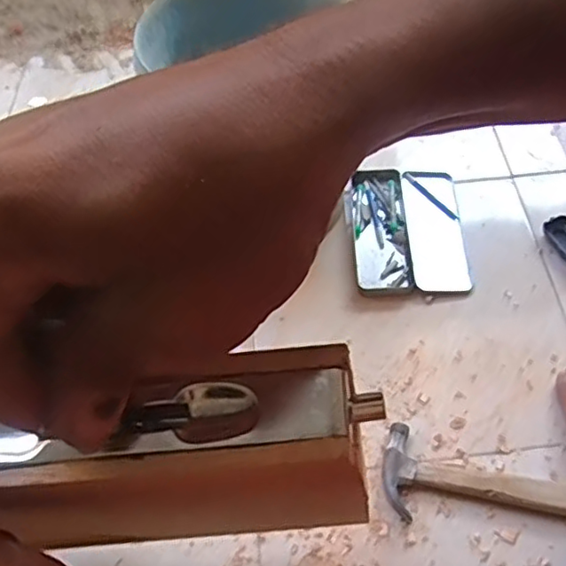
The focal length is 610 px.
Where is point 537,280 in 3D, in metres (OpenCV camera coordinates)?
(0.421, -0.003, 0.972)

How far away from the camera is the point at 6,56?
1.447 meters

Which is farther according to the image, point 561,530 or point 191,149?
point 561,530

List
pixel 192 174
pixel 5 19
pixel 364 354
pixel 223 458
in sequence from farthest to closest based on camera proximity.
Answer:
pixel 5 19 > pixel 364 354 > pixel 223 458 > pixel 192 174

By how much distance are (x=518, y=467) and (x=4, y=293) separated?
0.821 m

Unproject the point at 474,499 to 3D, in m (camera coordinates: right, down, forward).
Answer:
(0.254, 0.285, 0.810)

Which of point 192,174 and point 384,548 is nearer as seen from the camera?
point 192,174

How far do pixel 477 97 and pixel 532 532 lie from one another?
751 millimetres

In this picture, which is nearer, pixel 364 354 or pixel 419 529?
pixel 419 529

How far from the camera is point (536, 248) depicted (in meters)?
1.021

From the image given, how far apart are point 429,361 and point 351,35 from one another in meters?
0.824

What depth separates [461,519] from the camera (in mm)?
804

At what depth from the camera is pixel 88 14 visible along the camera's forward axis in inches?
58.78

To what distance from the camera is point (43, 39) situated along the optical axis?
147.3 cm

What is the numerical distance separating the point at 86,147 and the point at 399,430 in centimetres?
78.0

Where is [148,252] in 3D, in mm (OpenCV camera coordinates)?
(-31, -8, 146)

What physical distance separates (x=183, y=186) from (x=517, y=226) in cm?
102.0

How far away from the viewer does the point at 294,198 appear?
0.498ft

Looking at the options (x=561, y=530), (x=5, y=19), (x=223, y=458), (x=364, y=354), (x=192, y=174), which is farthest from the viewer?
(x=5, y=19)

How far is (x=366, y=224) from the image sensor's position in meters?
1.056

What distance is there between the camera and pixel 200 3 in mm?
912

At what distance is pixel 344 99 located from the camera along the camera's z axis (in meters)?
0.152

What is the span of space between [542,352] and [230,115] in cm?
89.0
